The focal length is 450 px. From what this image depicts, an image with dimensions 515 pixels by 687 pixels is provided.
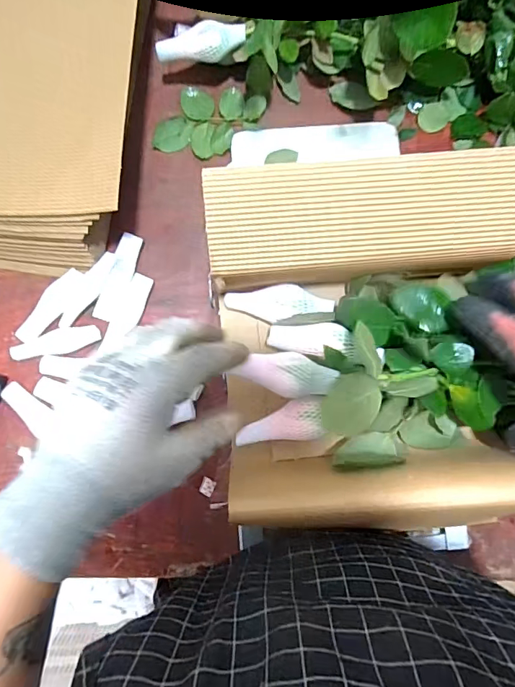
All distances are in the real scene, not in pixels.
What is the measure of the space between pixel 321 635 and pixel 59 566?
5.04 inches

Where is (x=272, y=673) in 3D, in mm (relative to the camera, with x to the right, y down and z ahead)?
(6, 131, 179)

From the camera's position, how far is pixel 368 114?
489mm

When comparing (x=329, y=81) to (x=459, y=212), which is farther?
(x=329, y=81)

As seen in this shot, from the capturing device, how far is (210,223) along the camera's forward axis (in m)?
0.282

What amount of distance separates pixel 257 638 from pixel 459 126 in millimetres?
520

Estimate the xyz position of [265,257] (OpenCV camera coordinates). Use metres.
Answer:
(0.006, -0.058, 0.307)

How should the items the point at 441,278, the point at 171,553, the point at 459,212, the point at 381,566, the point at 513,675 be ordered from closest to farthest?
the point at 513,675 → the point at 381,566 → the point at 459,212 → the point at 441,278 → the point at 171,553

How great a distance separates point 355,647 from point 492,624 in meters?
0.074

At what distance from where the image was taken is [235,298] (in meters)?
0.354

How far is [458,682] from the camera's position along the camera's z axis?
0.171 metres

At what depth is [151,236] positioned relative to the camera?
47.5 centimetres

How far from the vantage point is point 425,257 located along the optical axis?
0.321m

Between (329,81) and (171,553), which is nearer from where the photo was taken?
(171,553)

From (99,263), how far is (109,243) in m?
0.026

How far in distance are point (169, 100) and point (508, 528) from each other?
0.575m

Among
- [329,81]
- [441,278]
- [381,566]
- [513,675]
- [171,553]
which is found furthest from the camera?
[329,81]

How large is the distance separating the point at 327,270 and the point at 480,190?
111 mm

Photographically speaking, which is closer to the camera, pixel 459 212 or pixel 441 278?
pixel 459 212

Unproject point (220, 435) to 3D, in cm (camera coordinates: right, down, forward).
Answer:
(-2.2, 5.4, 26.6)

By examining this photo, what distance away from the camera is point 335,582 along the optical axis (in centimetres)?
25.7

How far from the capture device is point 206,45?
427 mm

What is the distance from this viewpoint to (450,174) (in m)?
0.302
